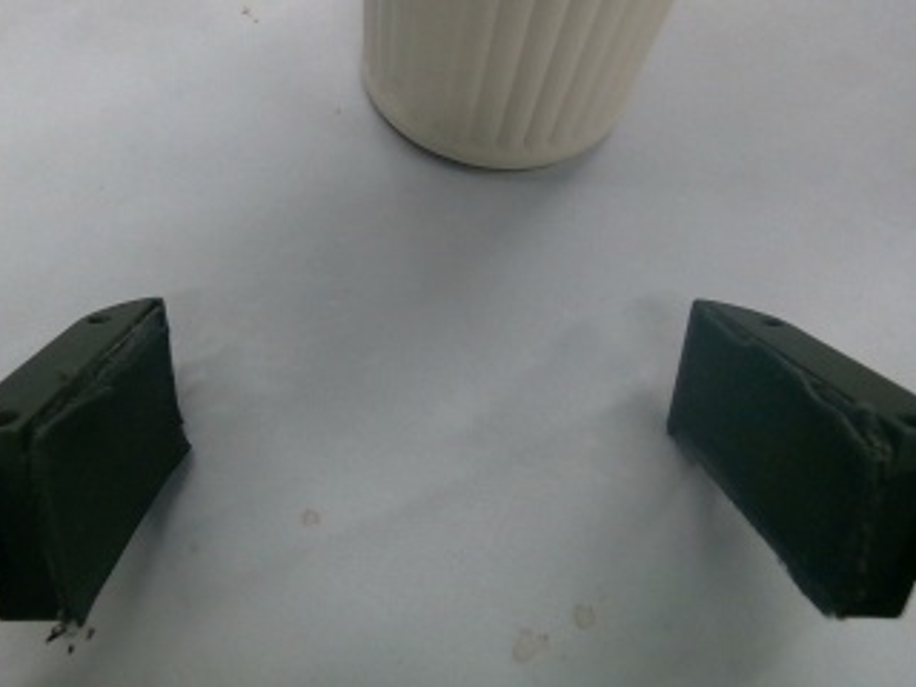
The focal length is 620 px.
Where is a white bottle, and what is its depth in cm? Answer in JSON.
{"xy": [499, 75], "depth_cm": 10.6}
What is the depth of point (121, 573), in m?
0.093
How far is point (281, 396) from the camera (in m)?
0.105
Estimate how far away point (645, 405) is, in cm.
10.6
